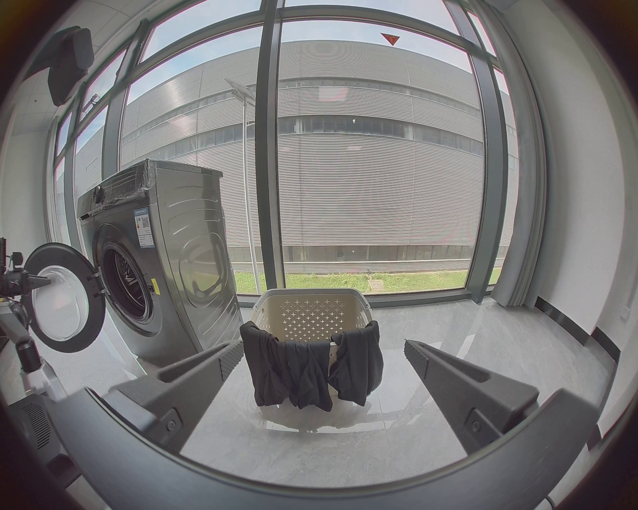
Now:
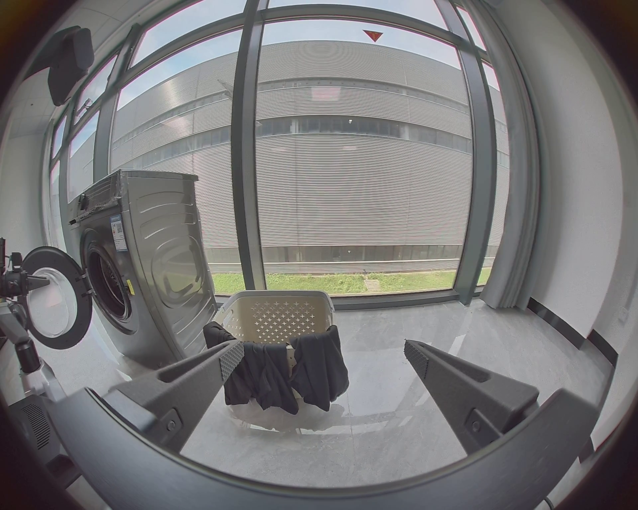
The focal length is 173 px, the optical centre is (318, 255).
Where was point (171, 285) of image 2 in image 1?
[198, 284]
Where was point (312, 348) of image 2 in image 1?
[357, 344]
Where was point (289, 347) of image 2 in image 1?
[333, 343]
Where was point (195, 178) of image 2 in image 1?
[220, 174]
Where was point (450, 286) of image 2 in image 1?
[458, 285]
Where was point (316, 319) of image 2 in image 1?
[345, 316]
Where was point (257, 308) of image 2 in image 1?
[286, 307]
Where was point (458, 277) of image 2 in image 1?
[470, 276]
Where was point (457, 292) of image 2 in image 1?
[469, 291]
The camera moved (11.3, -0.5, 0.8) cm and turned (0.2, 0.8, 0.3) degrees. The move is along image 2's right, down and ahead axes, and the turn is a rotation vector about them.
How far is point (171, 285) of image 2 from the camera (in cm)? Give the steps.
Same point in image 1: (198, 284)
Lens distortion: too large to triangulate
Estimated depth ≈ 52.1 cm
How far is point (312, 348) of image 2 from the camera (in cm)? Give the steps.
Same point in image 1: (357, 344)
Lens distortion: too large to triangulate
Estimated depth ≈ 41.5 cm
